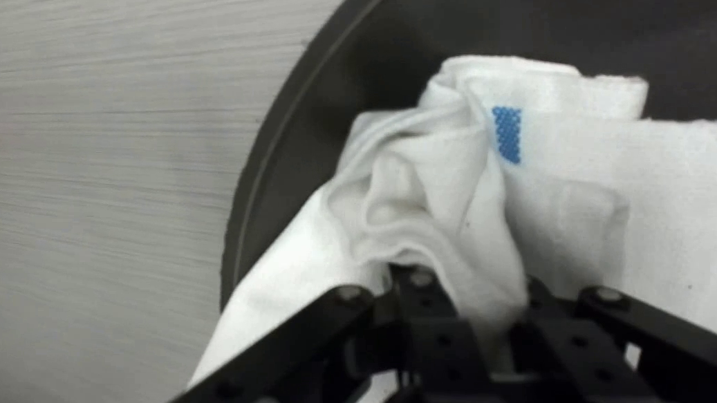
Not the pixel distance, the real one: how far is point column 662, row 185 from the blue-striped white towel near column 476, row 201? A rough figure will do. Tell me briefly.
Answer:
About 5 cm.
Note to self: check how much farther point column 139, row 323 is from the camera than point column 39, row 23. A rough figure will do. Tell me briefly.
Answer:
5 cm farther.
i need the depth for the blue-striped white towel near column 476, row 201
A rough figure will do. Tell me briefly.
Answer:
The depth is 14 cm.
Tell me the distance between point column 139, row 323 and point column 77, row 263. A rough figure will do. Tell me briefly.
Answer:
roughly 6 cm
Tell me the distance from the viewpoint to point column 397, row 142. A rough figure will do. Tell me briefly.
Answer:
Somewhere near 14 cm.
What's the depth of point column 77, row 263 in this frame? A rough figure will do. Tell me briefly.
Answer:
Around 34 cm.
Where along the depth axis is point column 417, row 193, counting from the camera? A rough figure will do. Tell me briefly.
Answer:
Close to 14 cm.
